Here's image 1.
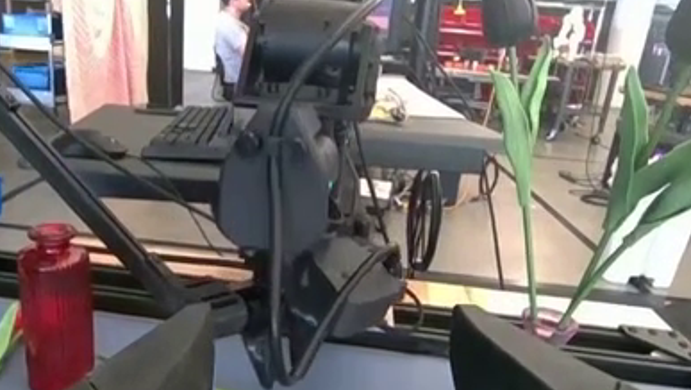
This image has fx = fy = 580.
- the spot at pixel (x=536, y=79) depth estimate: 39.4 centimeters
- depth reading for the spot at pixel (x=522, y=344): 8.9 centimeters
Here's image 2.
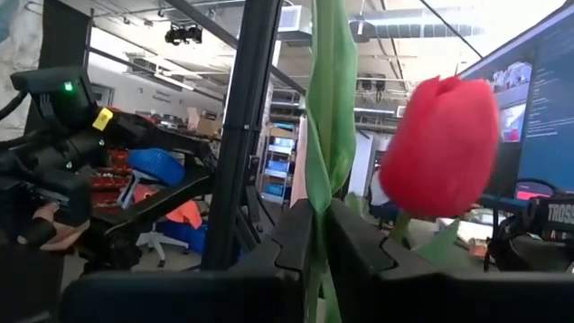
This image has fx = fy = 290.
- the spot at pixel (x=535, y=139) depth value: 57.1 centimeters
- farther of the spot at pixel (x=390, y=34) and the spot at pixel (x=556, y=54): the spot at pixel (x=390, y=34)
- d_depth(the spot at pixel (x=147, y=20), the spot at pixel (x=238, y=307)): 445.8 centimeters
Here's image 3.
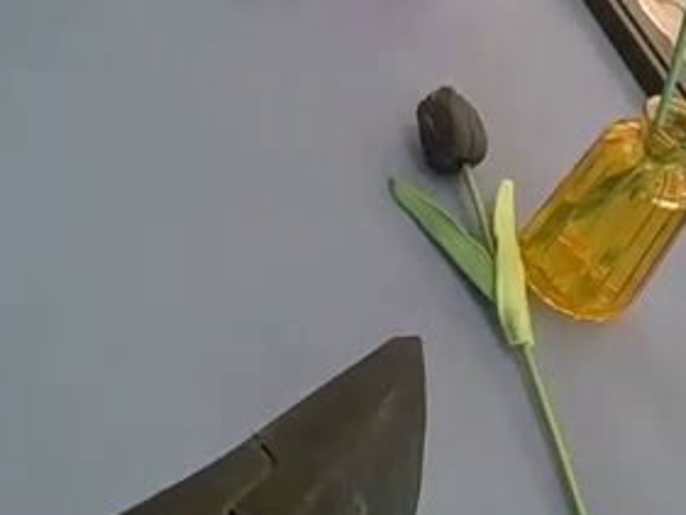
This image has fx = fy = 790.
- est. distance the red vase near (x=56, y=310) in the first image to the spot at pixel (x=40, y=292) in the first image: 1.8 centimeters
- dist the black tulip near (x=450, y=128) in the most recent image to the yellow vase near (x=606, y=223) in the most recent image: 10.0 centimeters
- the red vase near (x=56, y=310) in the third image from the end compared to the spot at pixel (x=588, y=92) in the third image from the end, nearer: the red vase near (x=56, y=310) in the third image from the end
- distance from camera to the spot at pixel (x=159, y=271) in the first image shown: 56.0 centimeters
